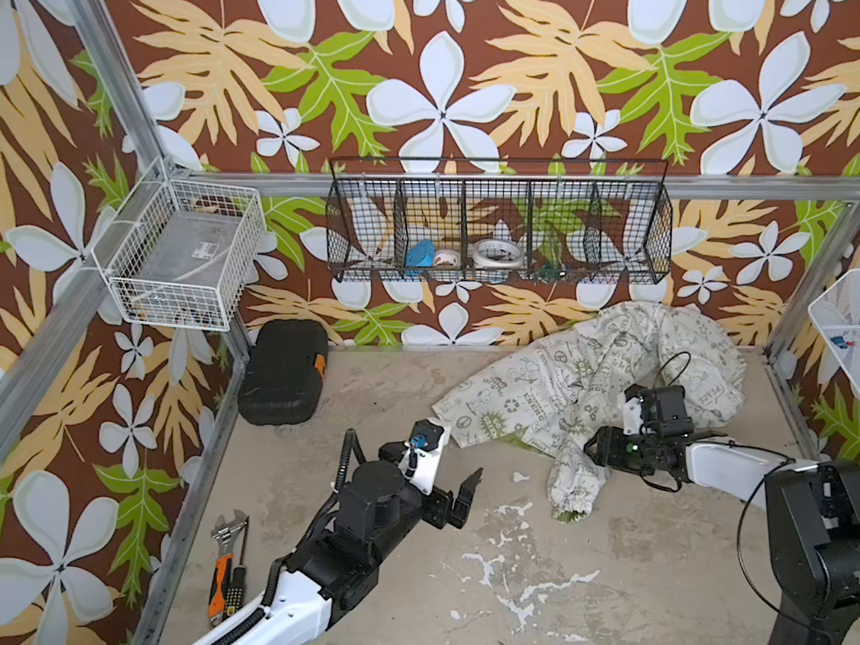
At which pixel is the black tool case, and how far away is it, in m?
(286, 366), 1.144 m
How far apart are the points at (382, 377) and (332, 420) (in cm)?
14.4
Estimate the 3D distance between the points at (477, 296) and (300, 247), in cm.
36.2
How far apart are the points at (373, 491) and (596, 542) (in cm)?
49.7
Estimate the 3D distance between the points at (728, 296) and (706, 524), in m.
0.496
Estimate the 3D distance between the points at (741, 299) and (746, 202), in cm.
23.7
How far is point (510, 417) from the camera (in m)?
1.074
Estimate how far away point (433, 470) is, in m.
0.692
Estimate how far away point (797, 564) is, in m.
0.529
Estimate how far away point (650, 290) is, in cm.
116.2
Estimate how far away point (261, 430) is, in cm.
109.7
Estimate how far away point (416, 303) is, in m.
1.188
